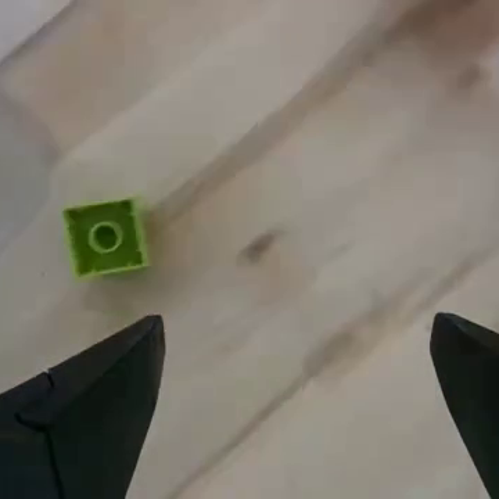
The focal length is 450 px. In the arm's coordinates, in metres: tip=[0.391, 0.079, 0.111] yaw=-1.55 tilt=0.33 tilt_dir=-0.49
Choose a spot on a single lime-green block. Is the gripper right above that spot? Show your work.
Single lime-green block: at (106, 240)
Going straight down, the gripper lands at: (243, 277)
Error right in the image ≈ -0.063 m
Error up in the image ≈ 0.020 m
Image right, in the arm's axes = (cos(yaw), sin(yaw)) = (cos(-1.55), sin(-1.55)) = (0.021, -1.000)
Image up, in the arm's axes = (-sin(yaw), cos(yaw)) = (1.000, 0.021)
Move = error right × image right + error up × image up = -0.063 × (0.021, -1.000) + 0.020 × (1.000, 0.021) = (0.019, 0.063) m
New position = tip + move = (0.391, 0.079) + (0.019, 0.063) = (0.410, 0.142) m
Length of the move = √(0.019² + 0.063²) = 0.066 m
Lined up (within 0.02 m)? 0.066 ≥ 0.02, so no
